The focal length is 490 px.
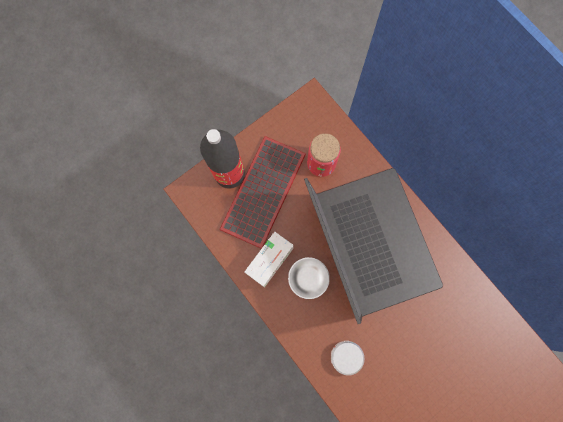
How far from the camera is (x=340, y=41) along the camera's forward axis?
2412mm

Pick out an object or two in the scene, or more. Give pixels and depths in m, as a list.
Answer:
- keyboard (262, 192): 1.377 m
- bowl (308, 278): 1.337 m
- laptop (375, 243): 1.345 m
- can (347, 357): 1.264 m

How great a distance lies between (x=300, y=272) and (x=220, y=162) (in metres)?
0.39

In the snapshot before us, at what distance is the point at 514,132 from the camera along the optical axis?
124.7 centimetres

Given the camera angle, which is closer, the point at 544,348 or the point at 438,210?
the point at 544,348

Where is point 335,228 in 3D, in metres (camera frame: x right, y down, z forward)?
(0.149, 0.050, 1.355)

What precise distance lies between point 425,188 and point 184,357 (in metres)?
1.24

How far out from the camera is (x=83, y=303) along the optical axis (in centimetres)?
217.4

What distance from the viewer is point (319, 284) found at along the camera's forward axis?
4.370 ft

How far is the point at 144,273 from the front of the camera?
2196 millimetres

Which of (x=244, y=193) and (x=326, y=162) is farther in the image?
(x=244, y=193)

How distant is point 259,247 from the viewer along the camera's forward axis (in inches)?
53.41

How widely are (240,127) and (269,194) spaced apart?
1.03 meters

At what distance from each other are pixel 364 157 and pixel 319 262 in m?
0.33

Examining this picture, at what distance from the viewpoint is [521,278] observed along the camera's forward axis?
1751mm

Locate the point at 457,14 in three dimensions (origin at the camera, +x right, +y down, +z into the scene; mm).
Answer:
(409, -458, 1140)

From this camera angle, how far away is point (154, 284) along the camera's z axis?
2.19 m
